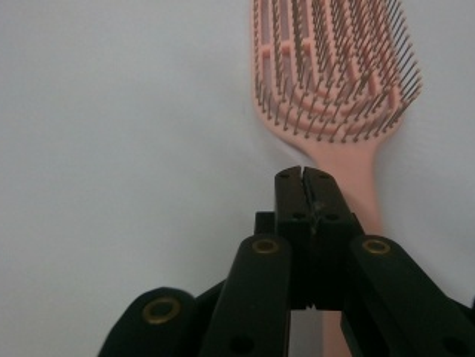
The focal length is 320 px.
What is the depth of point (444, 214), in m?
0.140
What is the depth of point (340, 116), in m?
0.133
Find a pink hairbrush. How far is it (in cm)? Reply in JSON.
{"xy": [336, 76], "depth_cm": 14.5}
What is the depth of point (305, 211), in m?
0.082
